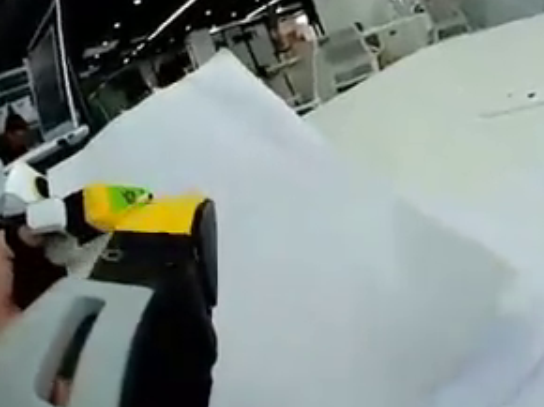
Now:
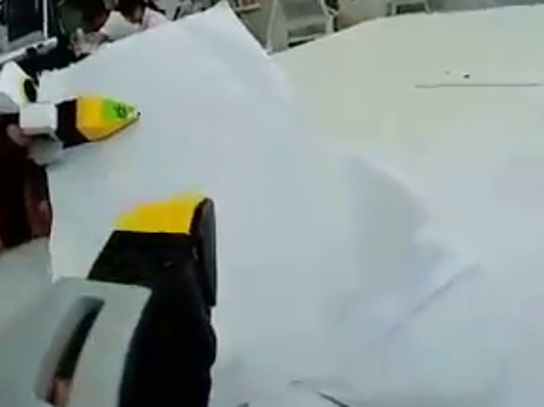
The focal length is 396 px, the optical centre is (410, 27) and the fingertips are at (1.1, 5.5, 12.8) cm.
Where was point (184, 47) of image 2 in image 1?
[195, 111]
